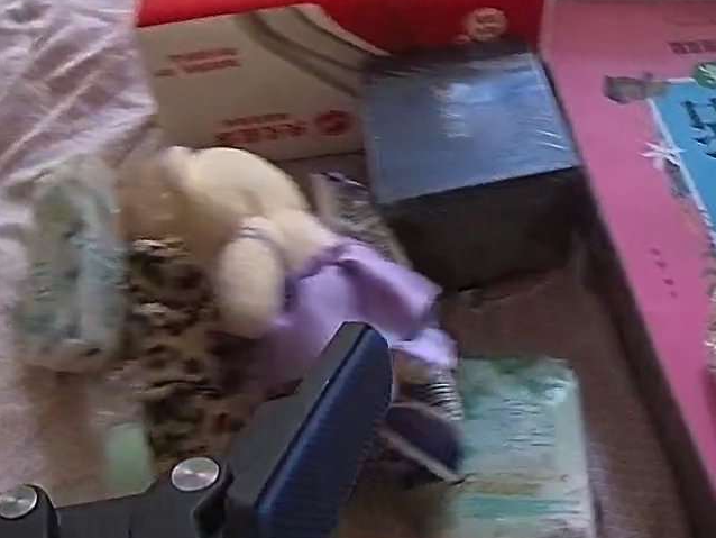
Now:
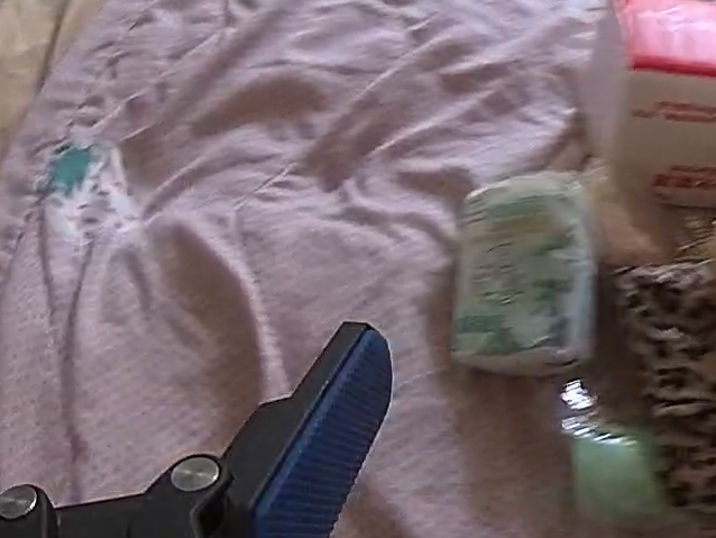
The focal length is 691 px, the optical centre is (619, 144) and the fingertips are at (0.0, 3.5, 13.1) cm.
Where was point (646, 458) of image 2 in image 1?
[146, 450]
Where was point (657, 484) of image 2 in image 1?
[150, 478]
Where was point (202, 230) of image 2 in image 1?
out of view
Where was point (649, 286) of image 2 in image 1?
[138, 259]
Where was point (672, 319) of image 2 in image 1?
[159, 293]
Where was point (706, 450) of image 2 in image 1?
[191, 437]
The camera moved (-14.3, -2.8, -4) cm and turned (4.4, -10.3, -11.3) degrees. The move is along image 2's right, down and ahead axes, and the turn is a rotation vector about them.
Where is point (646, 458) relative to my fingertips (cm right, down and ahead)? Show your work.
In image 1: (146, 450)
Lens distortion: too large to triangulate
Estimated depth ≈ 21.9 cm
Right of the camera ≈ 0.9 cm
Down from the camera ≈ 10.7 cm
Offset = (right, down, depth) − fingertips = (0.9, 10.7, 21.9) − (0.0, 3.5, 13.1) = (0.9, 7.2, 8.8) cm
If I closed now, would that point be between the fingertips? no
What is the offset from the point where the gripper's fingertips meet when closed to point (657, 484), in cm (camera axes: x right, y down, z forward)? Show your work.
In image 1: (150, 478)
Lens distortion: too large to triangulate
Estimated depth ≈ 21.3 cm
Right of the camera ≈ 1.3 cm
Down from the camera ≈ 11.5 cm
Offset = (right, down, depth) − fingertips = (1.3, 11.5, 21.3) − (0.0, 3.5, 13.1) = (1.3, 8.0, 8.2) cm
If I closed now, would that point be between the fingertips? no
